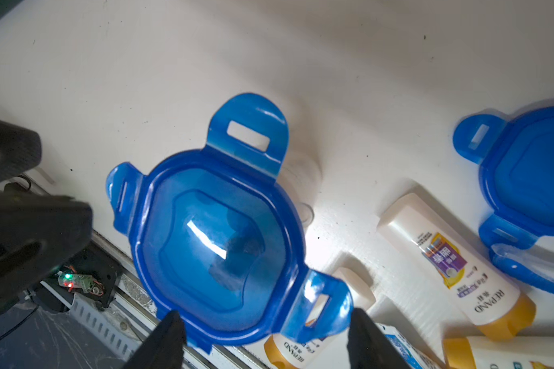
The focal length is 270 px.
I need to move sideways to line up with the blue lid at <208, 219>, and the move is 0.9 inches to the left.
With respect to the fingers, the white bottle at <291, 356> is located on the right.
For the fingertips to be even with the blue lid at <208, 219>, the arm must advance 1.2 inches.
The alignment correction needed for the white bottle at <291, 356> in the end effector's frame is 1.0 inches to the right and 6.8 inches down.
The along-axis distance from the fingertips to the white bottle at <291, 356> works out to 3.7 inches.
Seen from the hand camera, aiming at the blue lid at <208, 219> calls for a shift up.
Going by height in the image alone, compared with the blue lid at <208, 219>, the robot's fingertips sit lower.
